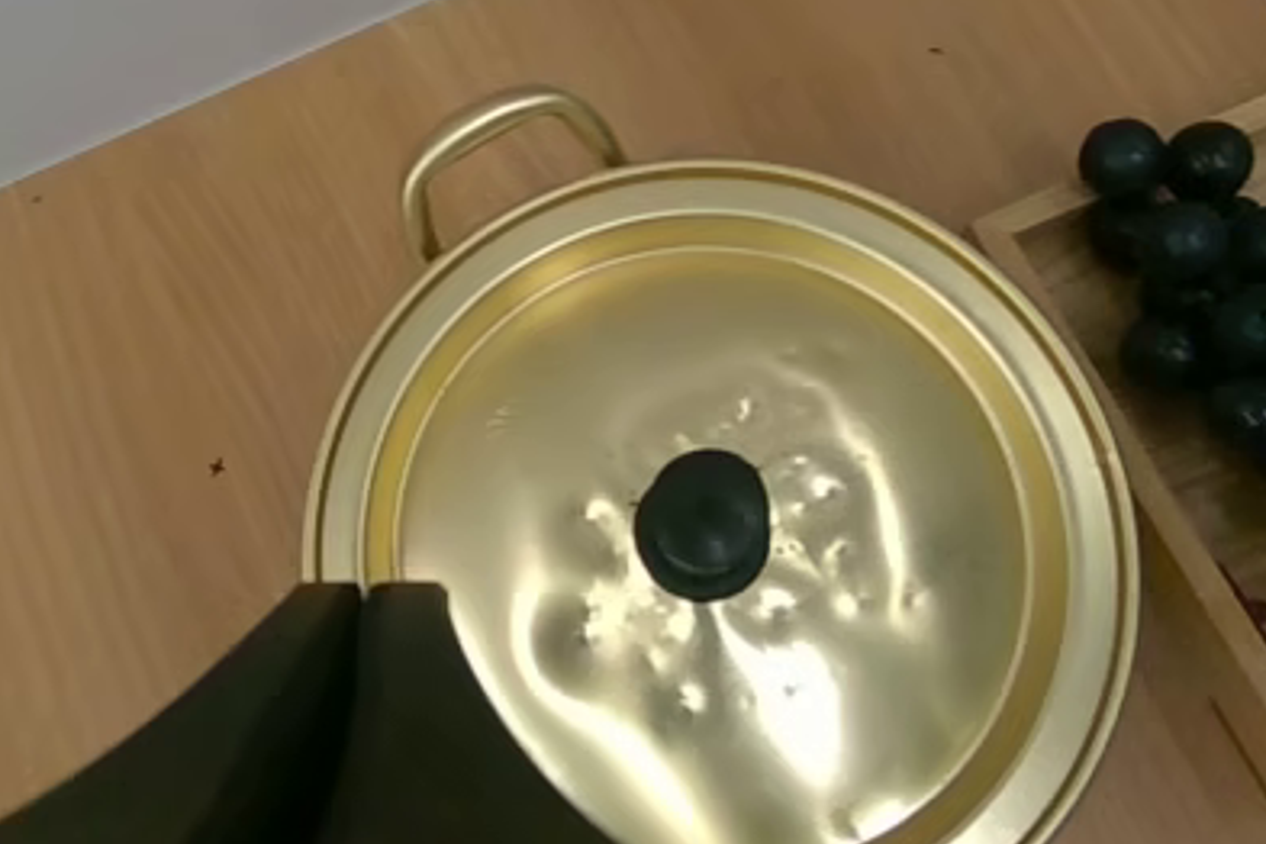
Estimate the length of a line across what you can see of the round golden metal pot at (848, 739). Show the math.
Actual size ≈ 18.6 cm
Edges: (403, 193), (1069, 806)
Size in the image = √((1069 − 403)² + (806 − 193)²) = 905 px
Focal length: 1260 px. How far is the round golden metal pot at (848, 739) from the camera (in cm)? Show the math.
Distance = focal length × actual size / size in the image = 1260 × 18.6 / 905 = 25.9 cm
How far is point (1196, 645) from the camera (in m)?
0.304
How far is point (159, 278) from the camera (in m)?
0.381
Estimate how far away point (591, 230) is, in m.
0.287
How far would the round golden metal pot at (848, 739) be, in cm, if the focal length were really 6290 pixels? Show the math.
Distance = focal length × actual size / size in the image = 6290 × 18.6 / 905 = 129.3 cm
